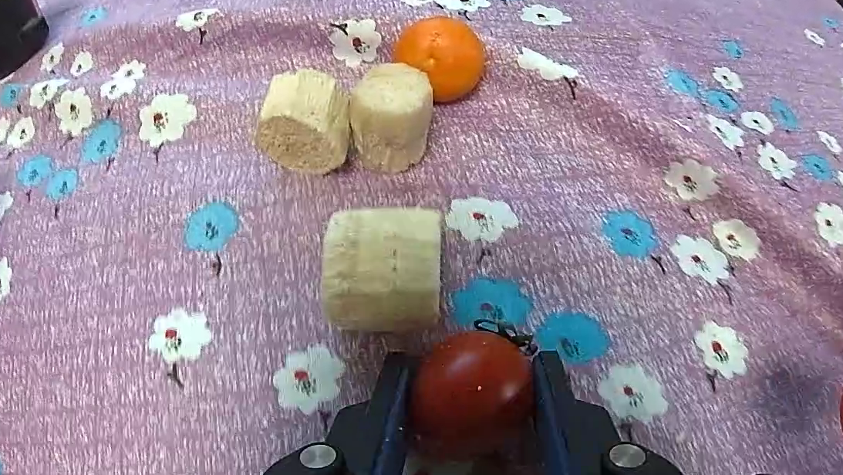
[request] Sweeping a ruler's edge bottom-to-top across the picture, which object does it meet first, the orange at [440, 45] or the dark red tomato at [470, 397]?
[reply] the dark red tomato
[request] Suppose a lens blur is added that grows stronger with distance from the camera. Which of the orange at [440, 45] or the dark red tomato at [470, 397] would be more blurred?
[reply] the orange
